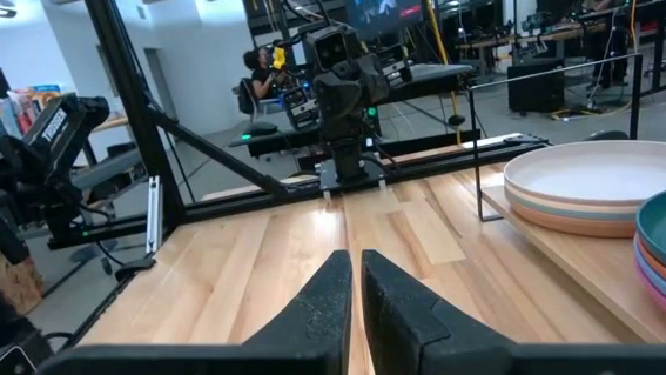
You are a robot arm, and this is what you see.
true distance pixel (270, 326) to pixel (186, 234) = 68.8 centimeters
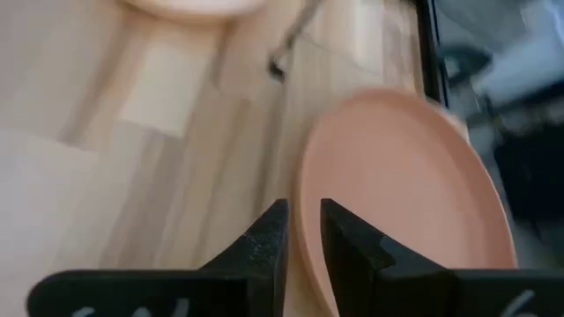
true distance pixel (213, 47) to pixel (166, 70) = 4.7 centimeters
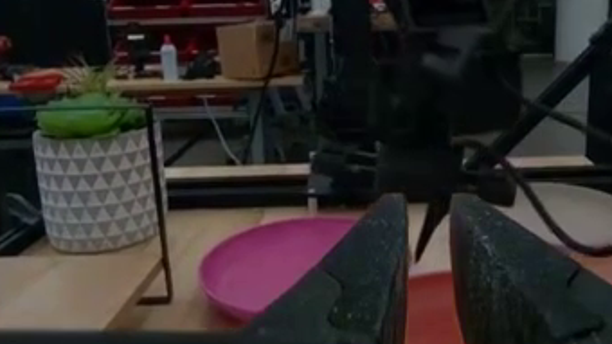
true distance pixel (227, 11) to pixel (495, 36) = 314.6 centimeters
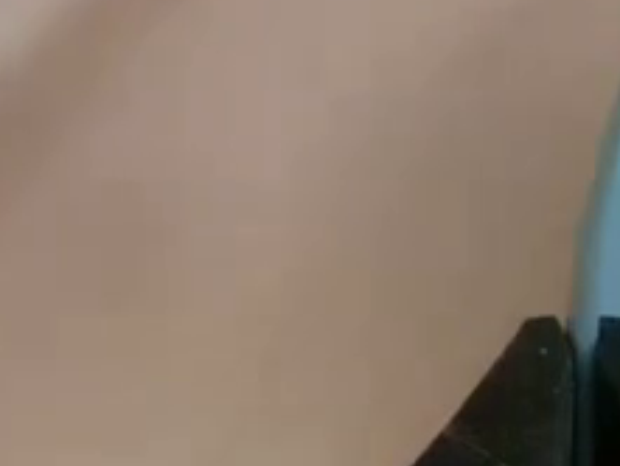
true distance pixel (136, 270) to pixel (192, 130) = 2.8 centimeters
